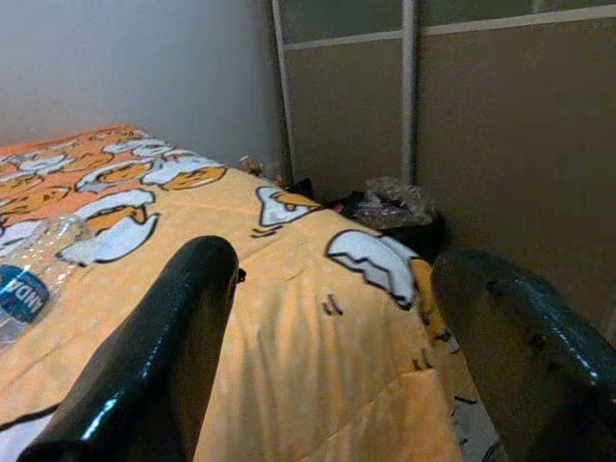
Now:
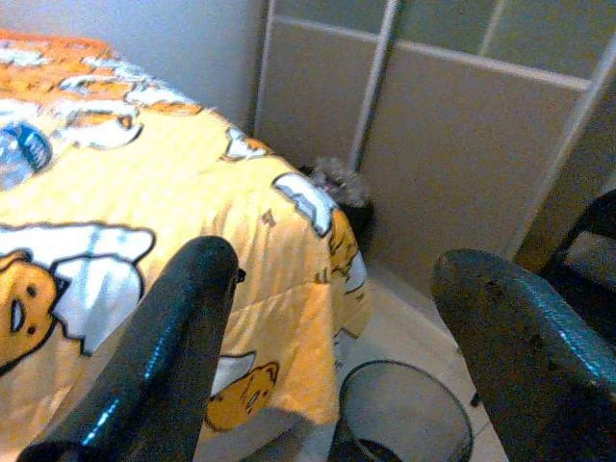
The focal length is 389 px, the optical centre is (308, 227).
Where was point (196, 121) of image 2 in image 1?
[220, 188]
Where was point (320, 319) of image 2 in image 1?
[434, 416]
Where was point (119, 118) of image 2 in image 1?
[133, 213]
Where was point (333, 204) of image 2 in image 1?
[408, 254]
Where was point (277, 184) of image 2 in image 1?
[332, 252]
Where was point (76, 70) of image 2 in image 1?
[95, 164]
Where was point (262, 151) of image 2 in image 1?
[303, 209]
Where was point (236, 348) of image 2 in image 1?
out of view
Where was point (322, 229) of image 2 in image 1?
[406, 297]
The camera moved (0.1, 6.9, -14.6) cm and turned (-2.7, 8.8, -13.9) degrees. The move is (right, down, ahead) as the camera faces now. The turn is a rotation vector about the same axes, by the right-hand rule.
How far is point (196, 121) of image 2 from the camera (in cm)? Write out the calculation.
Same point in image 1: (220, 188)
Lens distortion: small
With the camera's turn undone = (220, 188) rotated by (2.7, -8.8, 13.9) degrees = (169, 139)
Disparity in x = 169 - 196 = -27 px
Pixels from centre = 169 - 308 = -139 px
Depth = (focal length * move right - pixels from centre * move ahead) / disparity = (389 * 0.1 - (-139) * (-14.6)) / (-27) = (38.9 - 2029.4) / (-27) = -1990.5 / (-27) = 73.7 cm
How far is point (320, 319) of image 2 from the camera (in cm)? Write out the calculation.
Same point in image 1: (434, 416)
Lens distortion: small
With the camera's turn undone = (434, 416) rotated by (2.7, -8.8, 13.9) degrees = (325, 405)
Disparity in y = 405 - 319 = 86 px
Pixels from centre = 405 - 227 = 178 px
Depth = (focal length * move down - pixels from centre * move ahead) / disparity = (389 * 6.9 - 178 * (-14.6)) / 86 = (2684.1 - (-2598.8)) / 86 = 5282.9 / 86 = 61.4 cm
